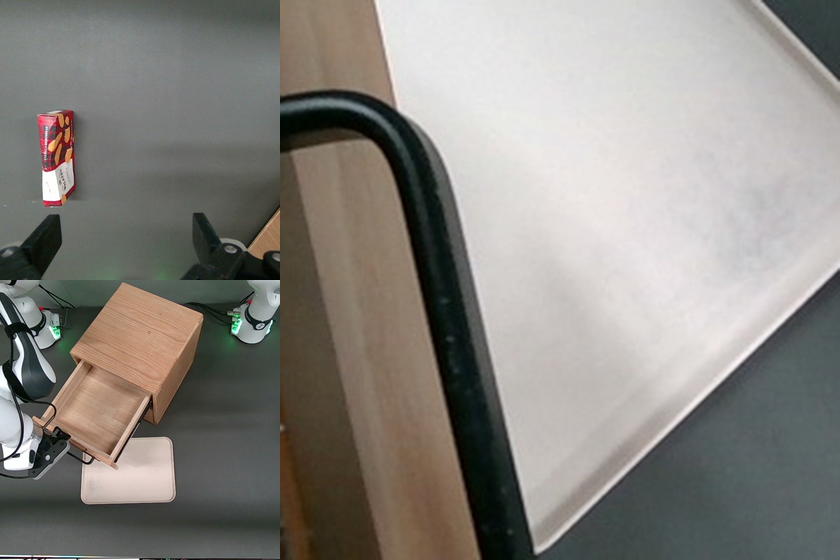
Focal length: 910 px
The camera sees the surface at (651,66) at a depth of 41.0 cm.
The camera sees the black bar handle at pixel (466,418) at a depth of 16.1 cm.
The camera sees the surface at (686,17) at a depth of 40.7 cm.
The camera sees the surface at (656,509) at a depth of 41.2 cm.
